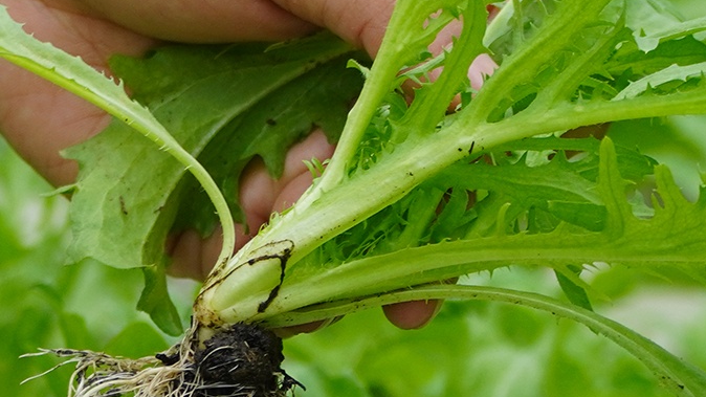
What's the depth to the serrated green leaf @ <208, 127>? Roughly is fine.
65 cm
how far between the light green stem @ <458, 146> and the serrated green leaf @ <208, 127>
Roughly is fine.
9 cm
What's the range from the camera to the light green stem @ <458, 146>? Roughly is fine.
58 cm
